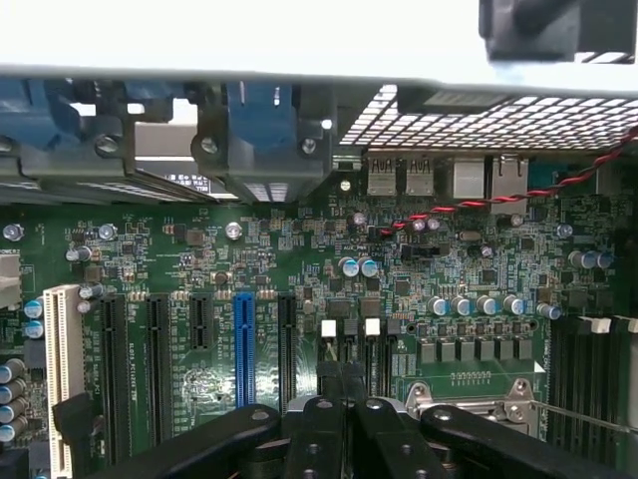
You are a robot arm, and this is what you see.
Prompt: Estimate depth: pixel (256, 291). Answer in inches.
Response: around 7.5 in

Prompt: Which one is more distant from the lens: pixel (150, 189) or the CPU socket at (470, 394)?
Response: the CPU socket at (470, 394)

Prompt: Depth estimate for pixel (78, 154), please. Answer in inches.
Response: around 3.0 in

Prompt: Looking at this photo, what's the depth of pixel (21, 174) (inches)?
Response: around 3.1 in

Prompt: Can you measure pixel (78, 154) to pixel (150, 189) (inches)?
Response: around 1.3 in

Prompt: Give me the range from the camera to pixel (200, 324). Answer in inches.
Response: around 7.2 in

